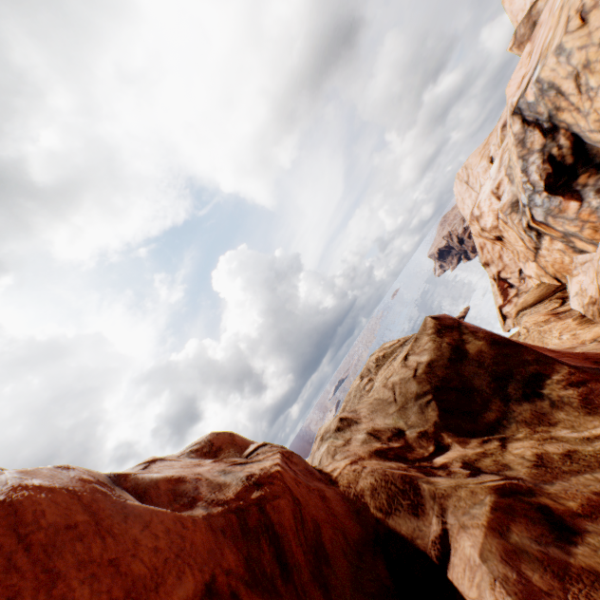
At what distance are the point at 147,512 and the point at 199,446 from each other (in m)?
5.52

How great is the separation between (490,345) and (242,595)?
812 cm

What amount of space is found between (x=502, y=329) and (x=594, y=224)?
191 feet

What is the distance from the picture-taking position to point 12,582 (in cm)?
232

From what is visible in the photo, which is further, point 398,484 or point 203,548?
point 398,484

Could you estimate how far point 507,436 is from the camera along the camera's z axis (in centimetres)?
691

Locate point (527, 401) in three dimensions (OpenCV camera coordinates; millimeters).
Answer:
(5308, 2361, 7088)

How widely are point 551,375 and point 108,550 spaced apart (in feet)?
29.1

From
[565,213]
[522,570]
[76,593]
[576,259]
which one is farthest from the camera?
[576,259]

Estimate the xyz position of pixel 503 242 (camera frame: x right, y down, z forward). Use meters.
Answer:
(22.15, -6.24, 33.03)

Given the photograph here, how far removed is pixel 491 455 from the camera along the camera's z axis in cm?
639

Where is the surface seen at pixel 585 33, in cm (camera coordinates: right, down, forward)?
(1317, -1228, 1401)

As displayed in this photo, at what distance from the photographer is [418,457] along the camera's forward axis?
742 centimetres

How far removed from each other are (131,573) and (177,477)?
8.34 feet

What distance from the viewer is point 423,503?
503 cm

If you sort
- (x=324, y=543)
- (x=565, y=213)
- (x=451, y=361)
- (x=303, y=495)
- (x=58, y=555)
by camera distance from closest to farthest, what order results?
1. (x=58, y=555)
2. (x=324, y=543)
3. (x=303, y=495)
4. (x=451, y=361)
5. (x=565, y=213)

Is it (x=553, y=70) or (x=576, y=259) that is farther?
(x=576, y=259)

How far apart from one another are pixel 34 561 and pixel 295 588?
2900 millimetres

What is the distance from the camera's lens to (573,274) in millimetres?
22244

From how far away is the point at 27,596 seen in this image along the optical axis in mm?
2305

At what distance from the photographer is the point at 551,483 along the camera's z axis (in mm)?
4838

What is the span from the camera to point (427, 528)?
15.5 feet

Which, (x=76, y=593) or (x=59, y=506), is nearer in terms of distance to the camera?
(x=76, y=593)
